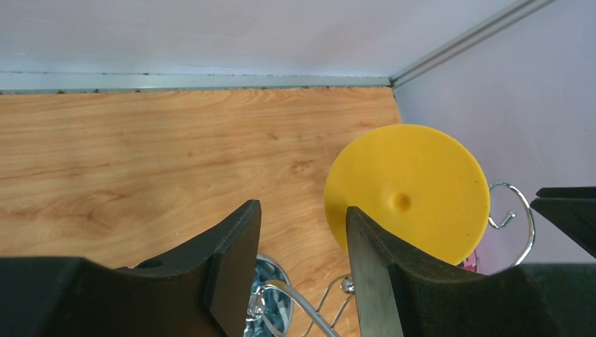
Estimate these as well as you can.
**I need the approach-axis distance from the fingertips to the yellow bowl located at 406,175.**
1.1 centimetres

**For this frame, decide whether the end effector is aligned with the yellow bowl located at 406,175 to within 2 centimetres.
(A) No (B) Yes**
A

